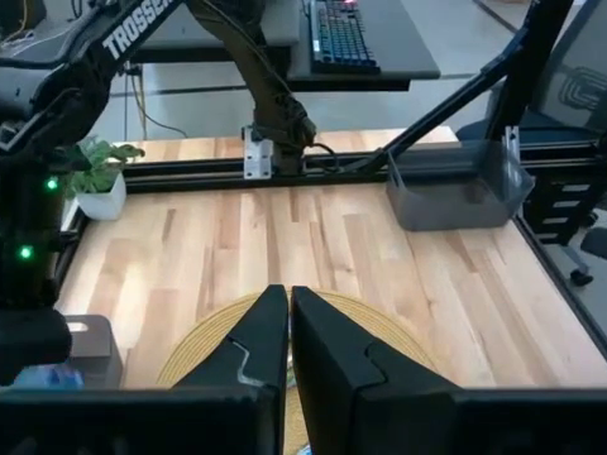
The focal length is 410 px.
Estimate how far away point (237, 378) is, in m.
0.06
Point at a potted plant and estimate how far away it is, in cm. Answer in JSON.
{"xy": [96, 185], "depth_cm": 64.8}
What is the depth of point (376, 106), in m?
2.44
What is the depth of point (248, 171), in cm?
76.8
